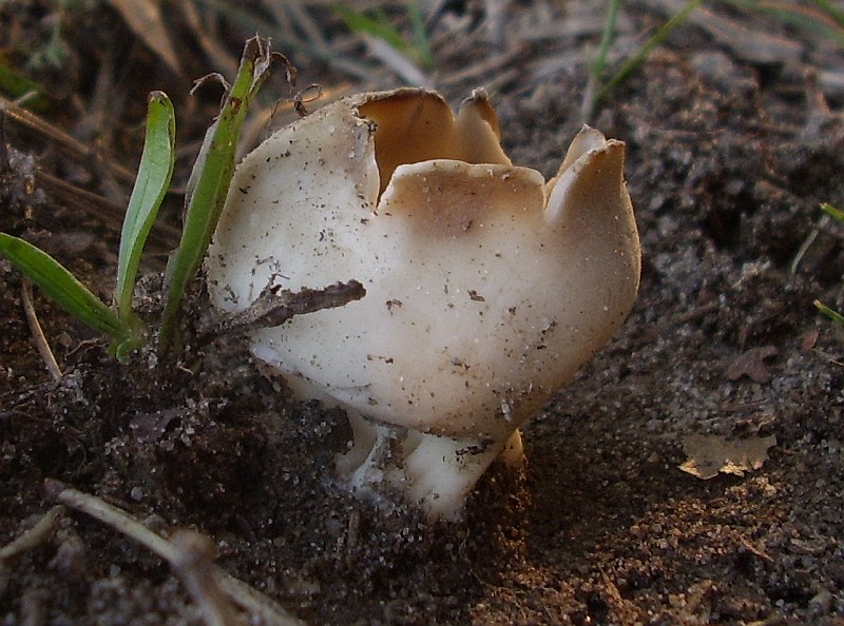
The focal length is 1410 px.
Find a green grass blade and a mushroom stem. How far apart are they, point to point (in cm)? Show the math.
Green grass blade: at (212, 181), depth ≈ 13.1 cm
Mushroom stem: at (419, 464), depth ≈ 14.0 cm
Difference in the image plane ≈ 3.3 cm
Depth difference = 14.0 - 13.1 = 0.9 cm
Total distance = √(difference in the image plane² + depth difference²) = √(3.3² + 0.9²) = 3.4 cm
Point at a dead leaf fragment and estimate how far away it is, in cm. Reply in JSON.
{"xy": [724, 455], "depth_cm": 15.6}
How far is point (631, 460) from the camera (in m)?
0.15
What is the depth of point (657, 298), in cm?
17.9
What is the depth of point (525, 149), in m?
0.21
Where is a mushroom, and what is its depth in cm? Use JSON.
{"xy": [427, 278], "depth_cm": 12.5}
